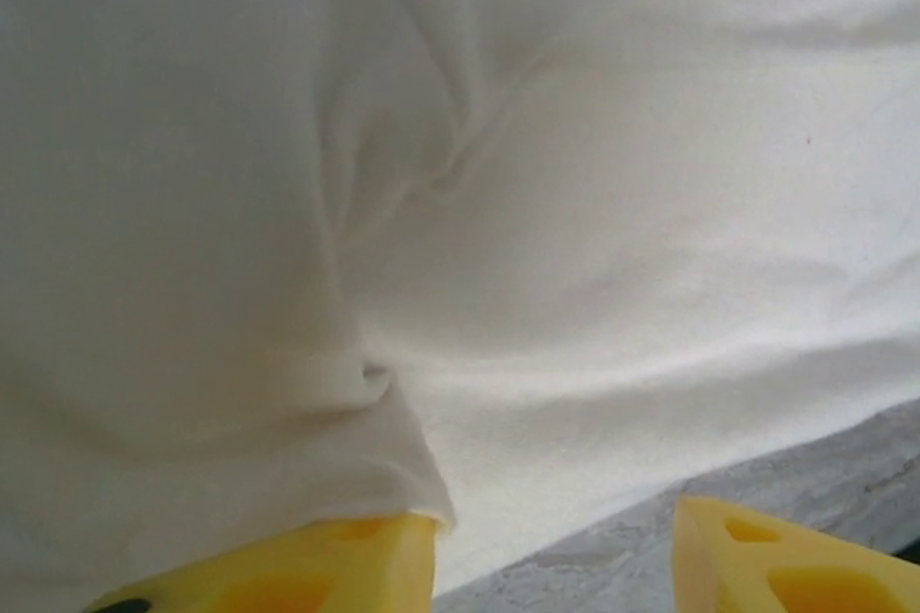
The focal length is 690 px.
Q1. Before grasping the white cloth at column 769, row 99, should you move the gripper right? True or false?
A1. true

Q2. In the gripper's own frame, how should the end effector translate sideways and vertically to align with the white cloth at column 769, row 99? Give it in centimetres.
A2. 3.6 cm right and 4.9 cm up

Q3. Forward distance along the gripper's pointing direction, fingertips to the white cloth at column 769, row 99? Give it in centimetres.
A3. around 4.8 cm

